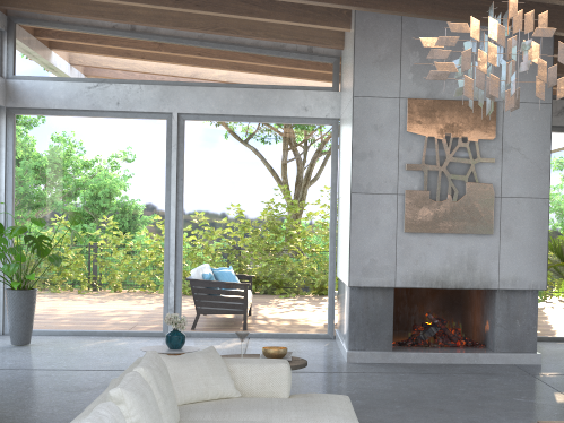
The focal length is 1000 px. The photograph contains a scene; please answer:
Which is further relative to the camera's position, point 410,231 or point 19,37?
point 19,37

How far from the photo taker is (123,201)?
12.2 m

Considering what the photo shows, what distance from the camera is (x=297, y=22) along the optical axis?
10.6 metres

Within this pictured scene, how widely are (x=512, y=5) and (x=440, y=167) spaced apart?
5.52 meters

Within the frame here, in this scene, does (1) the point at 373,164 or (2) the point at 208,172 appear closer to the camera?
(1) the point at 373,164

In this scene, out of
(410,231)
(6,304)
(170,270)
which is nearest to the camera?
(410,231)

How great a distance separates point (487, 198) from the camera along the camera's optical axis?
10043 mm

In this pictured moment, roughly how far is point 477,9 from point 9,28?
572 centimetres

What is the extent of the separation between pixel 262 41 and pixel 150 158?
195 centimetres

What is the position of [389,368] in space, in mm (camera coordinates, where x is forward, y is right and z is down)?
(9691, 1047, 1529)

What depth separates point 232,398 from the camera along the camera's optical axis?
20.0ft

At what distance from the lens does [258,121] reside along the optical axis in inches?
480

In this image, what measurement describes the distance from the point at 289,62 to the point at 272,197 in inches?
64.5

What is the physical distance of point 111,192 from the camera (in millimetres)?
12223

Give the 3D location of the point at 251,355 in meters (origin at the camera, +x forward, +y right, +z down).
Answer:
(7.15, -0.22, 1.03)

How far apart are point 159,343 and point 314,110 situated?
3.32 m

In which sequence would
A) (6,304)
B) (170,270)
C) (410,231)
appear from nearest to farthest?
(410,231) → (6,304) → (170,270)

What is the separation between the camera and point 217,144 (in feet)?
40.1

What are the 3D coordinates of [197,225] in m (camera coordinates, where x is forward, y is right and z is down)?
(12.22, -1.01, 0.17)

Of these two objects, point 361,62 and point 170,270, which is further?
point 170,270

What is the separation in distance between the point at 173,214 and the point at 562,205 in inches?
188

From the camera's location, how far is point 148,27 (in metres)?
12.3

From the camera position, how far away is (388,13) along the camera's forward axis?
9583 mm
